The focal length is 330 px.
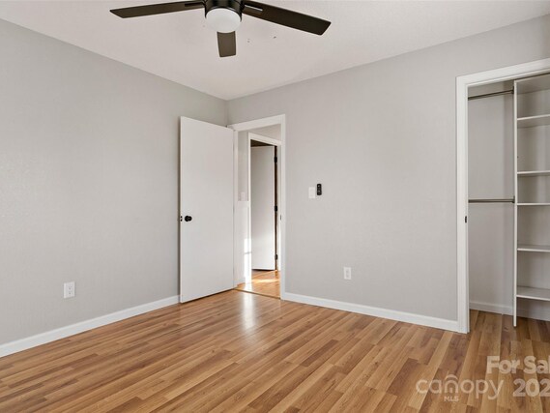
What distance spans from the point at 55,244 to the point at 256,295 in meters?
2.25

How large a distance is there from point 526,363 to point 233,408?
6.63 ft

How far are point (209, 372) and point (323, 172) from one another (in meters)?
2.30

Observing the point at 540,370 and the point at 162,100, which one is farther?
the point at 162,100

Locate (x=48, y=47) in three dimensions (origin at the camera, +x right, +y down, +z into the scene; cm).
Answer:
(-189, -132, 276)

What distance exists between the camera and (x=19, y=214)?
2.58 meters

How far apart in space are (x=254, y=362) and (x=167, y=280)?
1.78 metres

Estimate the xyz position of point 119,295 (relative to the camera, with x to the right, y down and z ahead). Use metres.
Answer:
(-1.53, 0.88, 3.26)

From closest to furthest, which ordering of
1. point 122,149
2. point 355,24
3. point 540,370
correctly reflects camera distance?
point 540,370 → point 355,24 → point 122,149

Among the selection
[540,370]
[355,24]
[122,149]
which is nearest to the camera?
[540,370]

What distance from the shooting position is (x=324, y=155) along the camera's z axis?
12.0 ft

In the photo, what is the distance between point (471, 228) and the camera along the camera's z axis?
3547 millimetres

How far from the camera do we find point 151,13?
191 cm

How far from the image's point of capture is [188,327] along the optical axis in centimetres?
303

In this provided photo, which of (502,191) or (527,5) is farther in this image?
(502,191)

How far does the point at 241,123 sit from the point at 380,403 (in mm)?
3536

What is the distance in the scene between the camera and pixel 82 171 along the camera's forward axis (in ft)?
9.76

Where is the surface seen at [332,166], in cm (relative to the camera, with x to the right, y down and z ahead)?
(62, -43, 359)

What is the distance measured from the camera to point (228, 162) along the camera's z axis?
14.3ft

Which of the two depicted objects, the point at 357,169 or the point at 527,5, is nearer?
the point at 527,5

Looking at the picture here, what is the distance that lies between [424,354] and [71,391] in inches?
93.8

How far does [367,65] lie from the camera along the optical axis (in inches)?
132

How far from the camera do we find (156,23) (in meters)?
2.58
